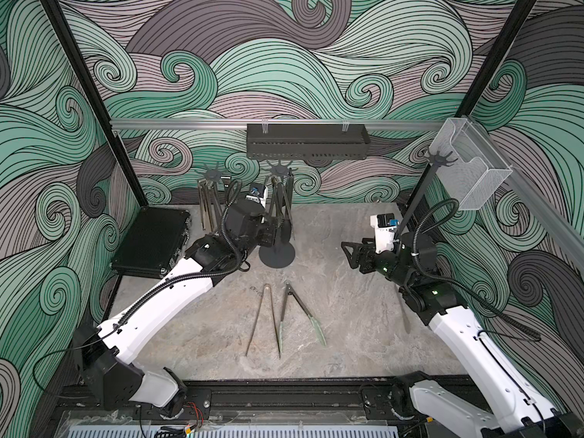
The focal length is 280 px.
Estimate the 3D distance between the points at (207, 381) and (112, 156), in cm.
84.4
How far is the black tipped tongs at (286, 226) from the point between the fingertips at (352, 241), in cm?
20.4
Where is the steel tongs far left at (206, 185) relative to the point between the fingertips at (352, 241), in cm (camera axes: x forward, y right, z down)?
-2.7, -39.2, -14.6
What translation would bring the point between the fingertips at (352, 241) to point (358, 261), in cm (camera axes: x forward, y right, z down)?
-8.0, -1.1, 4.6
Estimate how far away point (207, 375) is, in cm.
80.3
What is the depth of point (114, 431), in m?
0.714
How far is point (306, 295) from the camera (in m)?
0.964
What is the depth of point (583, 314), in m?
0.604
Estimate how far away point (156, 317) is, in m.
0.436
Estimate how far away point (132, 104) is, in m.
0.943
